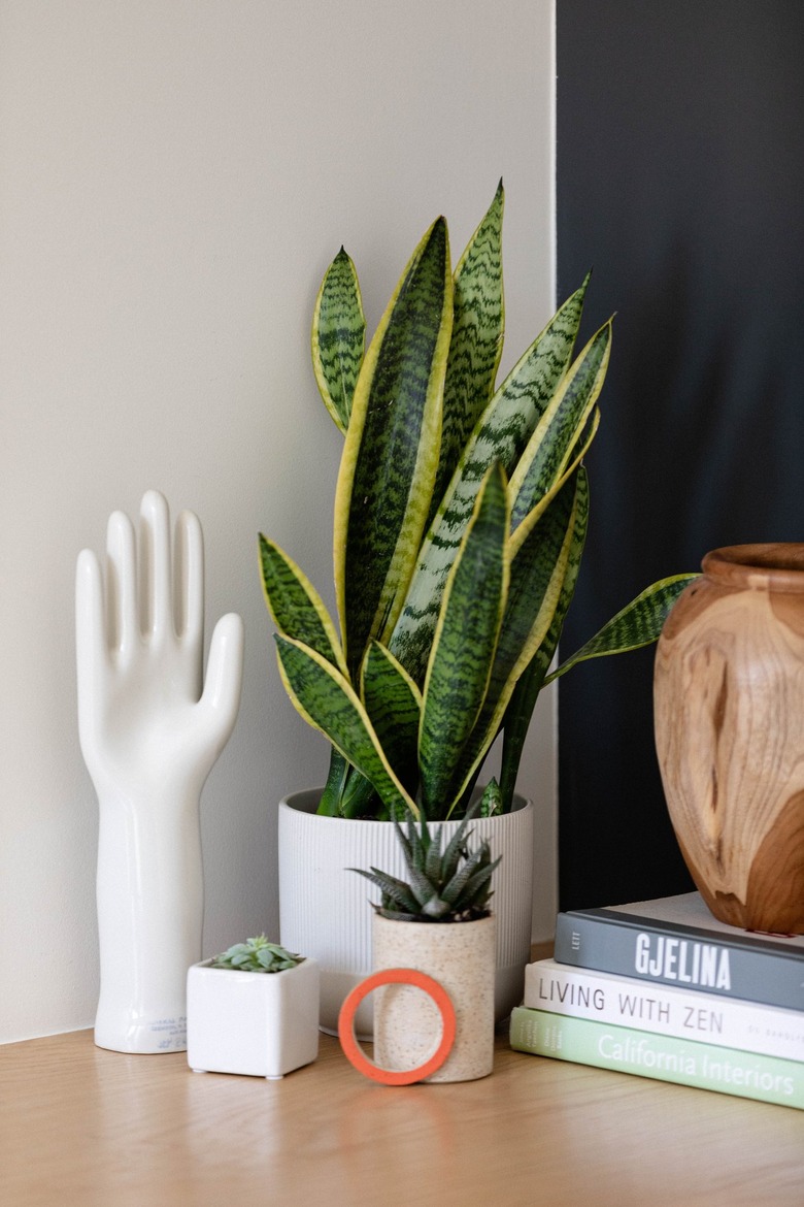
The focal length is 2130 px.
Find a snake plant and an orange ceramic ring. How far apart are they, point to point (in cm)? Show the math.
Snake plant: at (442, 534), depth ≈ 143.5 cm
Orange ceramic ring: at (397, 980), depth ≈ 131.0 cm
Difference across the image ≈ 27.9 cm
Depth difference = 143.5 − 131.0 = 12.5 cm
Distance = √(difference across the image² + depth difference²) = √(27.9² + 12.5²) = 30.6 cm
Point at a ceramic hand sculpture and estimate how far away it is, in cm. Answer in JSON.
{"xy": [148, 761], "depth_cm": 137.4}
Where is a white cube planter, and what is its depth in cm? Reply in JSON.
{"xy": [252, 1020], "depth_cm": 133.0}
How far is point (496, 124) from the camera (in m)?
1.642
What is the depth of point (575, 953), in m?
1.386
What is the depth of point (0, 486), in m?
1.397
